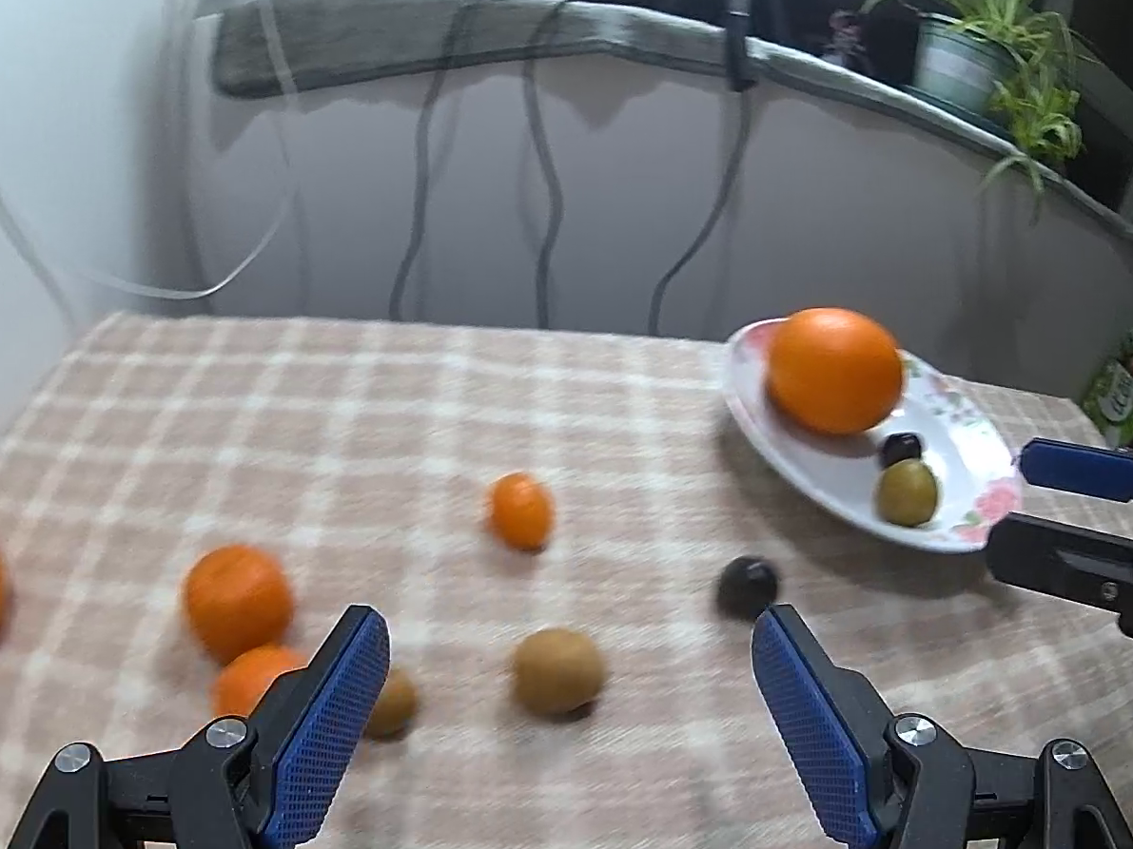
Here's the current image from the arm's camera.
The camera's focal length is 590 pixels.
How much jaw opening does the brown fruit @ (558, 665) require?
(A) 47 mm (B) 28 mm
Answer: (B) 28 mm
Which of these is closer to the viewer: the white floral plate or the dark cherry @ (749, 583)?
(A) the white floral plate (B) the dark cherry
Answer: (B) the dark cherry
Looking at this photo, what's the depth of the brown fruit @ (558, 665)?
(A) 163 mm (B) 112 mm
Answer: (A) 163 mm
